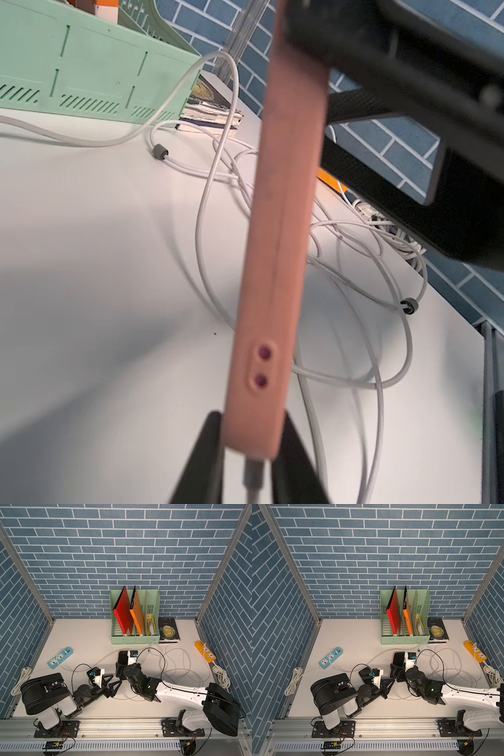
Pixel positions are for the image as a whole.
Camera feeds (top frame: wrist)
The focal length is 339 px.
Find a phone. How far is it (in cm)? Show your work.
Pixel: (291, 191)
Edges: (256, 171), (316, 179)
Span in pixels = sqrt((316 - 256)**2 + (179 - 171)**2) = 61 px
Physical span ~ 1.2 cm
Depth = focal length * physical span / span in pixels = 339 * 1.2 / 61 = 6.7 cm
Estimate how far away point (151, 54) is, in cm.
33.9
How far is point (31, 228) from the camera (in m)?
0.201
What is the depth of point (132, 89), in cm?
34.9
